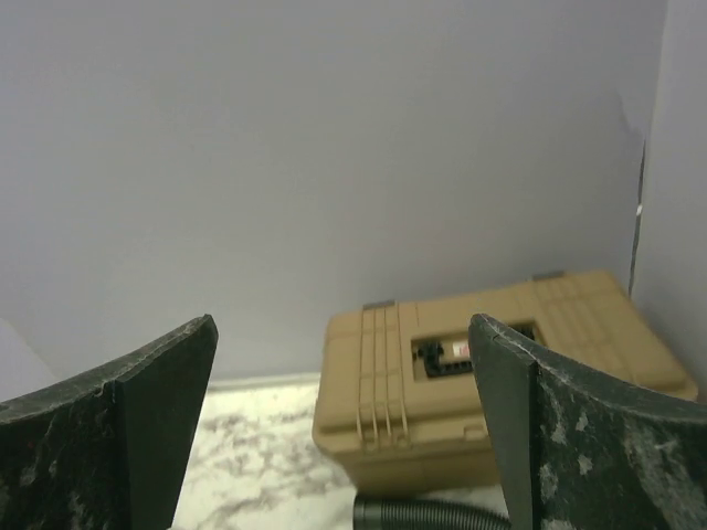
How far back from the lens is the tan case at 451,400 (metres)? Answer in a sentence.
The estimated depth of the tan case at 451,400 from the camera is 0.512 m.
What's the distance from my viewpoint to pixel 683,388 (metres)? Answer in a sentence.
Pixel 683,388 lies at roughly 0.465 m from the camera.
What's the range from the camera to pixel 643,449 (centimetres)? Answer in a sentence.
Relative to the camera, pixel 643,449 sits at a depth of 5.8 cm.
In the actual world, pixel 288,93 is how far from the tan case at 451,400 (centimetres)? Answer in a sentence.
The distance of pixel 288,93 from the tan case at 451,400 is about 45.1 cm.
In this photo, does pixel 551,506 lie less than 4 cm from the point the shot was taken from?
No.
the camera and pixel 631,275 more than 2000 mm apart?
No.
